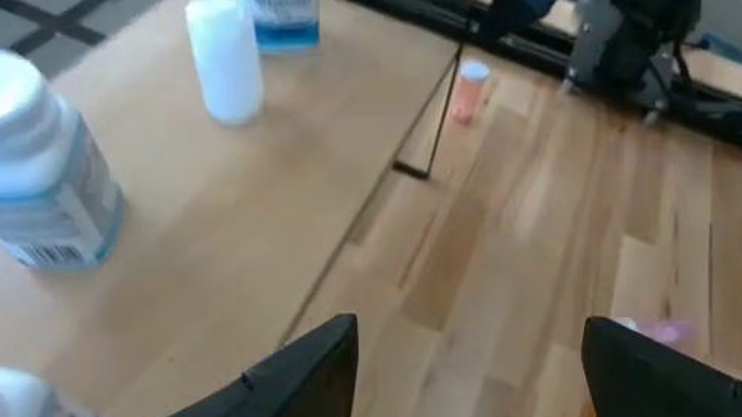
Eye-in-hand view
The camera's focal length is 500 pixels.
How far does the hand need to go straight ahead to be even with the white jar seen at x=25, y=170?
8.3 cm
Is the white jar seen at x=25, y=170 leftward or rightward of the gripper?
left
